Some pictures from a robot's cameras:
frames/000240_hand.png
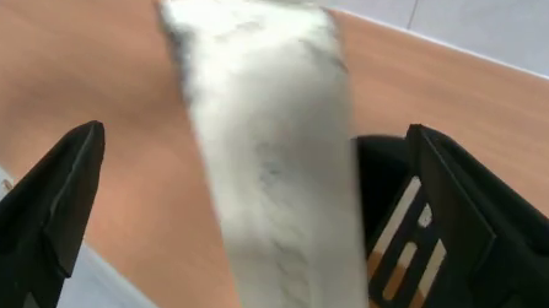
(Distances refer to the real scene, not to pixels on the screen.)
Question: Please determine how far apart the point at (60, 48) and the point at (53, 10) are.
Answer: Roughly 17.6 cm

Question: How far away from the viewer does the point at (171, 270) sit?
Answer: Roughly 41.3 cm

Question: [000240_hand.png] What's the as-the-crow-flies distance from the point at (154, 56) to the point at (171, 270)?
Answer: Roughly 41.2 cm

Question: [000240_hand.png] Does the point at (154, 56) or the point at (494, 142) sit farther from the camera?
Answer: The point at (154, 56)

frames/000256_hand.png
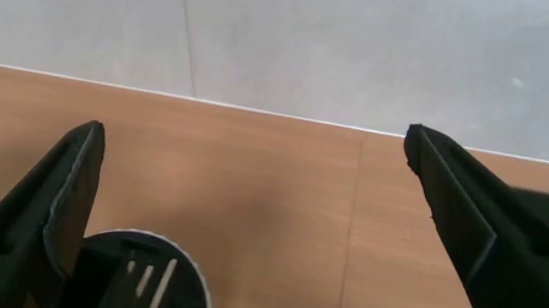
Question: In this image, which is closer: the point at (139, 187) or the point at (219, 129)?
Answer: The point at (139, 187)

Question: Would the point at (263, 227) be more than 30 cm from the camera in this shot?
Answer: Yes

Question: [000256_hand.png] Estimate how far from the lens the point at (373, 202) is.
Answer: Roughly 57.6 cm

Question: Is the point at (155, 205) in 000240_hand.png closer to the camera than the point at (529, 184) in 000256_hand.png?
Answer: Yes

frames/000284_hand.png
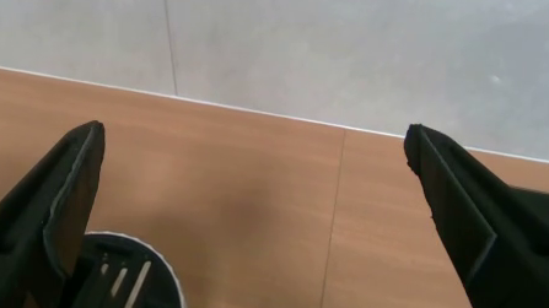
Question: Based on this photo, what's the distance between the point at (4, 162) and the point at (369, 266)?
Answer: Roughly 56.8 cm

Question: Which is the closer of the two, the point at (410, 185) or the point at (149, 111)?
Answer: The point at (410, 185)

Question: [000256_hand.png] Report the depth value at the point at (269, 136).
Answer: Roughly 65.9 cm

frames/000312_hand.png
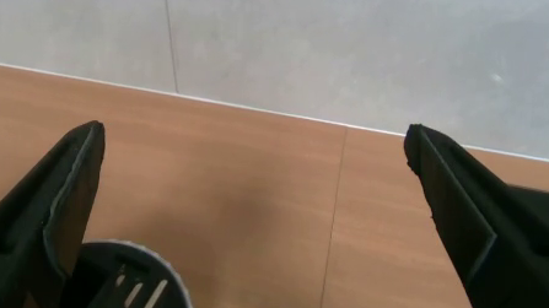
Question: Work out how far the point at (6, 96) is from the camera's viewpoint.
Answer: Roughly 71.4 cm

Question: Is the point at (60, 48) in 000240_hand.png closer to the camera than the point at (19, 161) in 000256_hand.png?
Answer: No

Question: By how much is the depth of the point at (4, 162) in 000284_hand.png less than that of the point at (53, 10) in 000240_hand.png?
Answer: 22.0 cm

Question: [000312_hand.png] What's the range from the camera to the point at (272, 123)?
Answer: Roughly 66.9 cm

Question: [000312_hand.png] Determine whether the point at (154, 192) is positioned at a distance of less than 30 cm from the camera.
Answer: No

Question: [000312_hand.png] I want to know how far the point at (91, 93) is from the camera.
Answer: Roughly 71.5 cm

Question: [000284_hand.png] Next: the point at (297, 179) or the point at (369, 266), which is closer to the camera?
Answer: The point at (369, 266)

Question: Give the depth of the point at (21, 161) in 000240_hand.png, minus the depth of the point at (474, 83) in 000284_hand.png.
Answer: -8.4 cm

